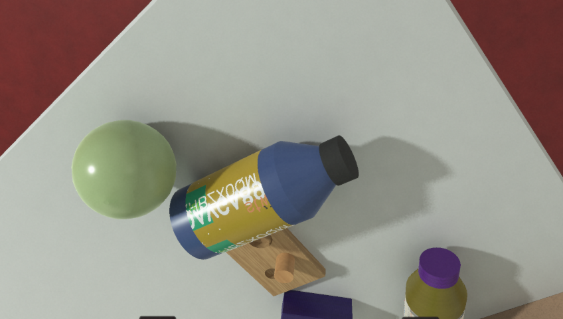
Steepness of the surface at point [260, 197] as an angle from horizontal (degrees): 30
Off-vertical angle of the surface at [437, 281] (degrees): 74
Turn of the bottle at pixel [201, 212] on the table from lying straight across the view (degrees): 32
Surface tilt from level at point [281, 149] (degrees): 90
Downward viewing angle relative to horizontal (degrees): 53
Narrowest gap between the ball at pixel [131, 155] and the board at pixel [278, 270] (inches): 2.9
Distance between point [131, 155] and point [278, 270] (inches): 6.1
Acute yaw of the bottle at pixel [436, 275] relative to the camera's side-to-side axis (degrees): 83
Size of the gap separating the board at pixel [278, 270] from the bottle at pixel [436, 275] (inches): 2.6
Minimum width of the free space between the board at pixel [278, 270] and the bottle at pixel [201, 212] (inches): 0.5
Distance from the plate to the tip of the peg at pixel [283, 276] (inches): 0.7
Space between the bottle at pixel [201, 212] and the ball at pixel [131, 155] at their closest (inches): 0.2
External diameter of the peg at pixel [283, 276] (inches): 0.6
